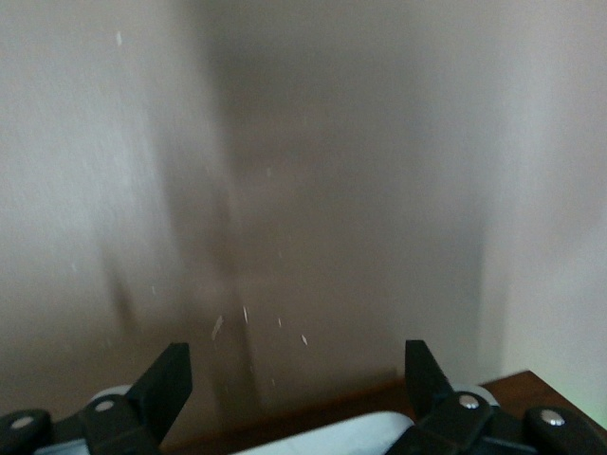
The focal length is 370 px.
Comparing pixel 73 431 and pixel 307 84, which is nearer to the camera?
pixel 73 431

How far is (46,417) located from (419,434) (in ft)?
0.336

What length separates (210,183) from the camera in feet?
0.734

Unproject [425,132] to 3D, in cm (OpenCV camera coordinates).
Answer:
(8.1, -6.7, 24.8)

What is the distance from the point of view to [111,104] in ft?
0.650

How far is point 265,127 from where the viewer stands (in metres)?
0.222

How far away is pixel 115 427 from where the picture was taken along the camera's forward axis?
99 millimetres

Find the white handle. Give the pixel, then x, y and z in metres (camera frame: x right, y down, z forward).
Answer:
(319, 436), at (0.007, 0.107, 0.190)

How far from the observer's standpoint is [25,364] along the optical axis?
229mm

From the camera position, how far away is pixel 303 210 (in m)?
0.244

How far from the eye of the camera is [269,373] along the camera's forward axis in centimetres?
27.5

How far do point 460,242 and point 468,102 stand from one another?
10.2 centimetres

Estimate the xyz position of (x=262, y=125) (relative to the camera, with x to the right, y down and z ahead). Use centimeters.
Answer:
(-2.7, -6.4, 22.1)

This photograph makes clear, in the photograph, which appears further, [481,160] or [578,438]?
[481,160]

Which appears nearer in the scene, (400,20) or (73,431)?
(73,431)

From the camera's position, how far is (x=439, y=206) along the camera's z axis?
10.54 inches

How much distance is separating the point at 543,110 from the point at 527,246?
0.352ft

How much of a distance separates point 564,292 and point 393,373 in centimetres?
17.3
